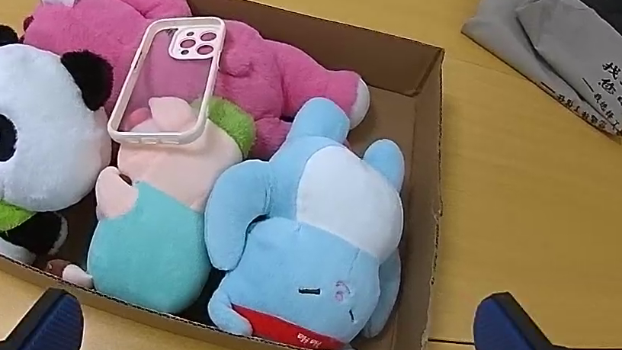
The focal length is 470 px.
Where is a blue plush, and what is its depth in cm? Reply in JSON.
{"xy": [304, 230], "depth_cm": 32.6}
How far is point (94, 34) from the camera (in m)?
0.404
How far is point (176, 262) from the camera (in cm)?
32.3
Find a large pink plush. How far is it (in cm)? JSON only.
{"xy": [101, 13], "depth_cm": 41.6}
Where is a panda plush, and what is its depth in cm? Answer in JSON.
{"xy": [20, 123], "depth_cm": 30.5}
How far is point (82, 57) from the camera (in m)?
0.345
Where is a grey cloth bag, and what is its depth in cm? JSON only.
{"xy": [529, 20], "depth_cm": 60.4}
